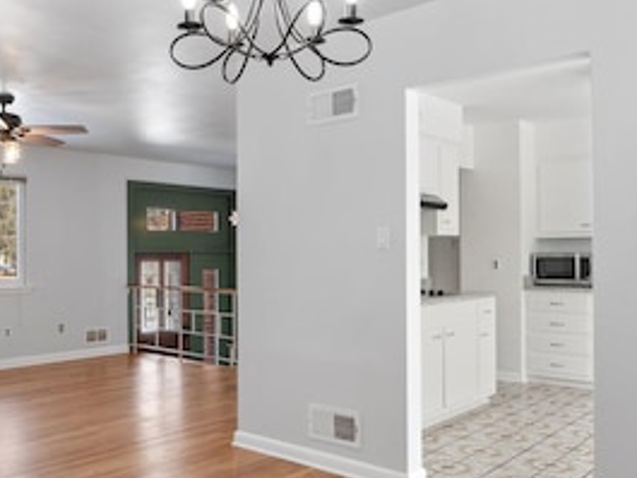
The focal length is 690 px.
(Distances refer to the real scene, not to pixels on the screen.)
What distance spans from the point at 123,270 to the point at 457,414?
195 inches

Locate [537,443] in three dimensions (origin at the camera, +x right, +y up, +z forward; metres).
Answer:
(1.38, -1.32, 4.59)

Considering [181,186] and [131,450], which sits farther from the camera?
[181,186]

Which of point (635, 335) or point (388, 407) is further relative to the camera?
point (388, 407)

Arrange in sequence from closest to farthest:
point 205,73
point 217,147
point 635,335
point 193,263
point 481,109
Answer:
point 635,335 → point 205,73 → point 481,109 → point 217,147 → point 193,263

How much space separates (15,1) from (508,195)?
494 centimetres

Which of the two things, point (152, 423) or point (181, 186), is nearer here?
point (152, 423)

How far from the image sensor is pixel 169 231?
943cm

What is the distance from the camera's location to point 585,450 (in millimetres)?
4439

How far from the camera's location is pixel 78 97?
5393 millimetres

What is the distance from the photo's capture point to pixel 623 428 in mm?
3037

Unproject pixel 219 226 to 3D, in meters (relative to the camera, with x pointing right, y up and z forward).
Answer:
(-1.54, 0.17, 10.35)

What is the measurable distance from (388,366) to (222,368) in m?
4.05

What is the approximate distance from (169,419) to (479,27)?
138 inches

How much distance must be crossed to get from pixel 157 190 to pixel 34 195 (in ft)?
6.26

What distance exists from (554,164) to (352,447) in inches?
163

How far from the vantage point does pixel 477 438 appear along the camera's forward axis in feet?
15.3

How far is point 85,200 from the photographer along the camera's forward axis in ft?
26.8

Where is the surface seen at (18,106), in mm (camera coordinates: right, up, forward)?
(-2577, 1123, 5674)

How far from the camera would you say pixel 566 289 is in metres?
6.71

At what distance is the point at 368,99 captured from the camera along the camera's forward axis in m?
3.85

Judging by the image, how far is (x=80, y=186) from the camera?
319 inches

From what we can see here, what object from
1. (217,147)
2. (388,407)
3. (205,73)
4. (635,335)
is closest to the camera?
(635,335)
